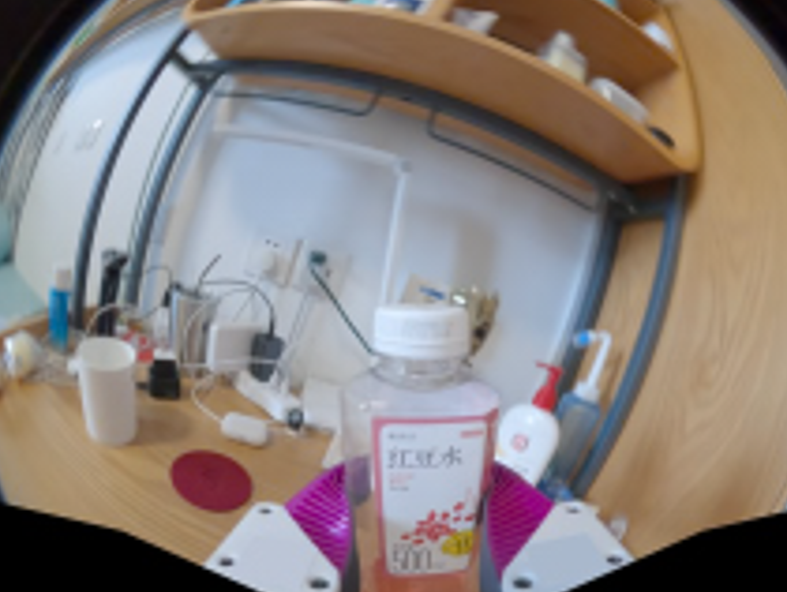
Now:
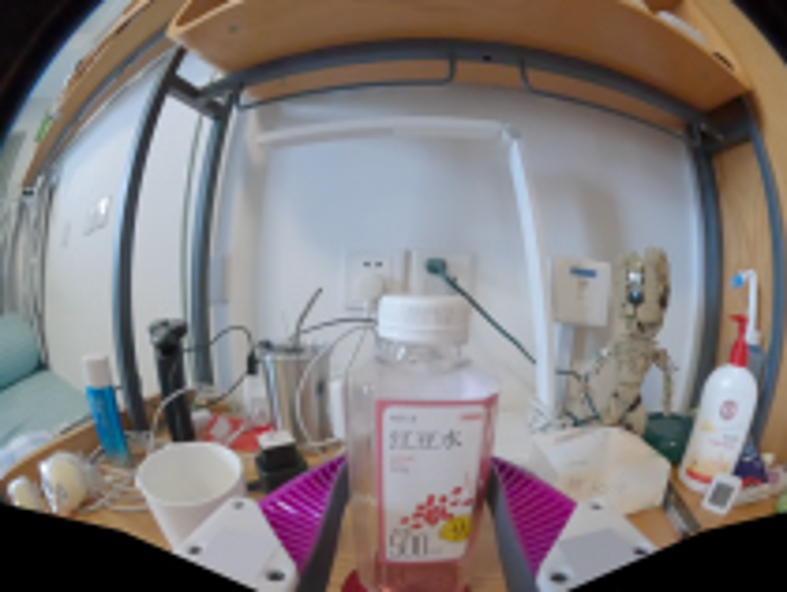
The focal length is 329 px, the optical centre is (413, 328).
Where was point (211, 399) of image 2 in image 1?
[132, 318]
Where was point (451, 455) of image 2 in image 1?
moved
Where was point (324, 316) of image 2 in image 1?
[223, 275]
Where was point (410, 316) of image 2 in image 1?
moved
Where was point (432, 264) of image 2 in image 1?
[316, 254]
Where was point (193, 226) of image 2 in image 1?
[154, 176]
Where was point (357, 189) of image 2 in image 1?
[279, 180]
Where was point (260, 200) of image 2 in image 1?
[208, 169]
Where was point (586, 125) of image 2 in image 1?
[492, 170]
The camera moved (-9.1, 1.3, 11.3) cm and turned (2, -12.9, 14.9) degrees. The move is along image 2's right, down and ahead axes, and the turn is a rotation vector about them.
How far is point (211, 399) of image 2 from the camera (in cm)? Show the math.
Match in image 1: (132, 318)
Lens distortion: too large to triangulate
Depth by eye: about 42.3 cm
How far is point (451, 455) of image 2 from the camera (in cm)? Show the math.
Match in image 1: it moved, so can't triangulate
Depth by eye: about 12.3 cm
